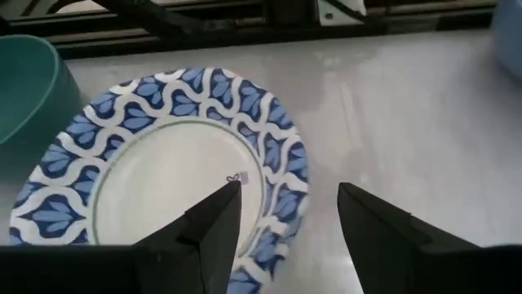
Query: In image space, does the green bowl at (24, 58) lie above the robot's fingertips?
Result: Yes.
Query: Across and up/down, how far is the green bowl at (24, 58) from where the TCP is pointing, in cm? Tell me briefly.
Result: 24.8 centimetres to the left and 4.9 centimetres up should do it.
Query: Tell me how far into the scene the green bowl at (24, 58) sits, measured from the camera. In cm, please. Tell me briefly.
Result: About 25.8 centimetres from the camera.
